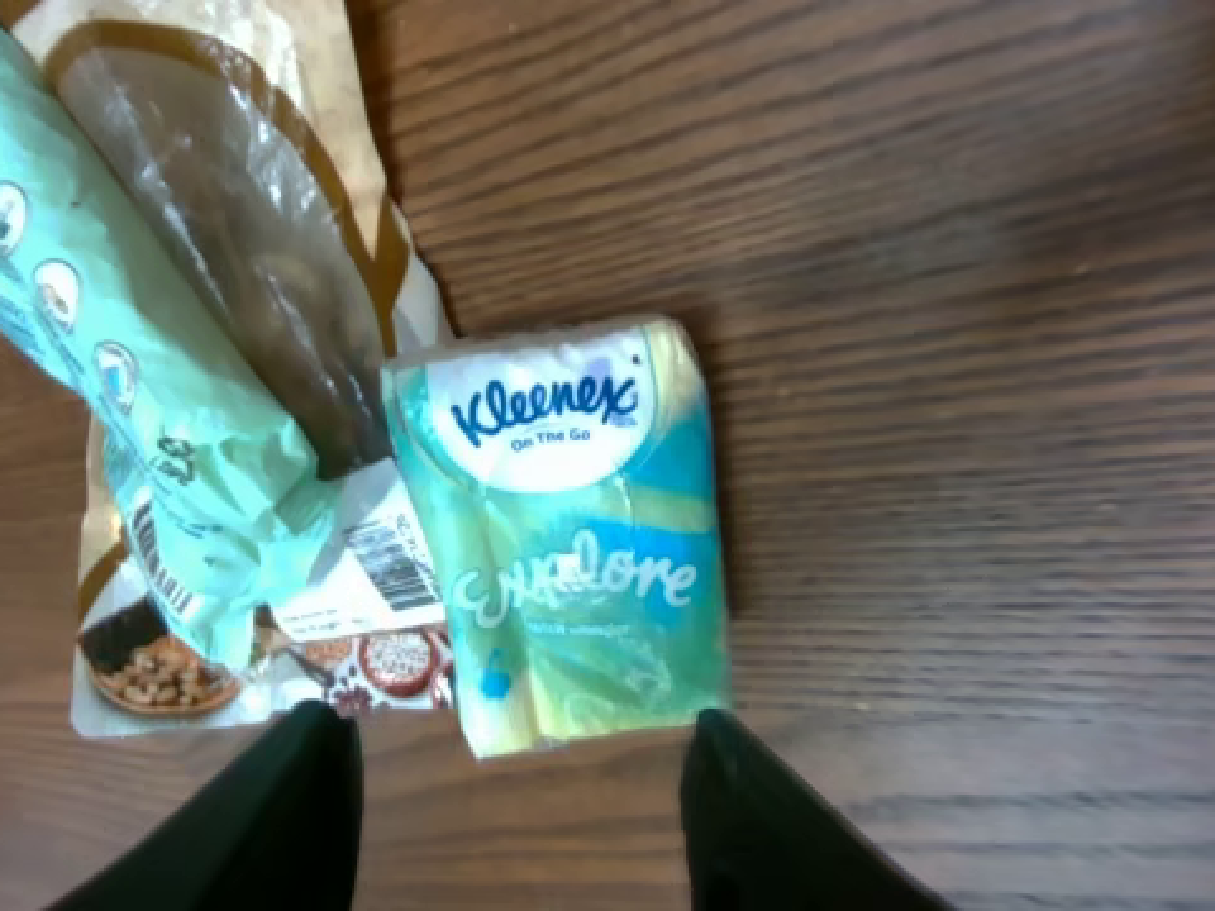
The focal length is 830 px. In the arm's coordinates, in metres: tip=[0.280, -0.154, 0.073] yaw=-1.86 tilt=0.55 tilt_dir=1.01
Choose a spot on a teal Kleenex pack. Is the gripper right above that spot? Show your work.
Teal Kleenex pack: pixel (550, 426)
Going straight down, the gripper lands at: (669, 575)
Offset right in the image ≈ -0.019 m
Offset up in the image ≈ 0.026 m
Image right, in the arm's axes = (cos(yaw), sin(yaw)) = (cos(-1.86), sin(-1.86)) = (-0.285, -0.958)
Image up, in the arm's axes = (-sin(yaw), cos(yaw)) = (0.958, -0.285)
Move = offset right × image right + offset up × image up = -0.019 × (-0.285, -0.958) + 0.026 × (0.958, -0.285) = (0.030, 0.011) m
Goal = tip + move = (0.280, -0.154) + (0.030, 0.011) = (0.310, -0.143) m
Distance to move = √(0.030² + 0.011²) = 0.032 m
Lined up (within 0.02 m)? 0.032 ≥ 0.02, so no
